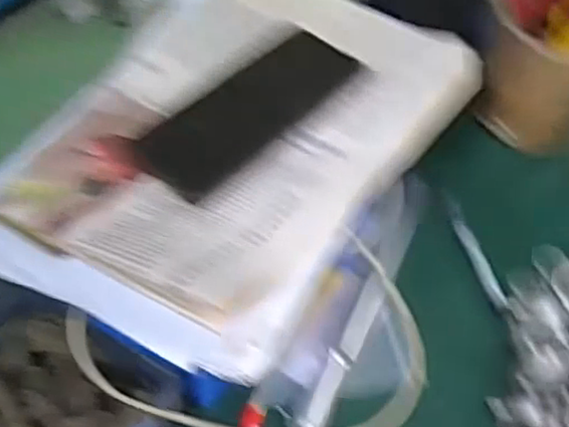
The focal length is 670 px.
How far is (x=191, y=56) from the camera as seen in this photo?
19.69 inches

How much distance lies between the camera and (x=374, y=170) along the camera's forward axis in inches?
17.35

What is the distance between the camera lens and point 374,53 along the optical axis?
0.49 meters

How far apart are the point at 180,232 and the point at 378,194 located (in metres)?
0.13

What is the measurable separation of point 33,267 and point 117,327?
2.70 inches

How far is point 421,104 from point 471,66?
1.90 inches

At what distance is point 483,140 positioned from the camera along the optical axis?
606 mm

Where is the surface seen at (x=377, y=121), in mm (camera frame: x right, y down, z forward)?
(60, -59, 460)

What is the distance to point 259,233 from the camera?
0.40 metres

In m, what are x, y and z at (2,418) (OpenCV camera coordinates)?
(-0.157, 0.114, 0.355)

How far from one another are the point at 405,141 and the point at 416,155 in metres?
0.01

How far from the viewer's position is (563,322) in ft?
1.52

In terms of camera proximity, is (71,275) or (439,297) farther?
(439,297)

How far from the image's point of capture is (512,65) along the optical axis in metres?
0.56

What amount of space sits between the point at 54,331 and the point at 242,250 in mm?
135

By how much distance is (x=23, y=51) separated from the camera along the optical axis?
6.141 feet

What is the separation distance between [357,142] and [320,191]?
47 millimetres

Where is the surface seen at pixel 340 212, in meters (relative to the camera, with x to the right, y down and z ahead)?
(0.033, 0.001, 0.419)

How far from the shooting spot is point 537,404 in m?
0.42
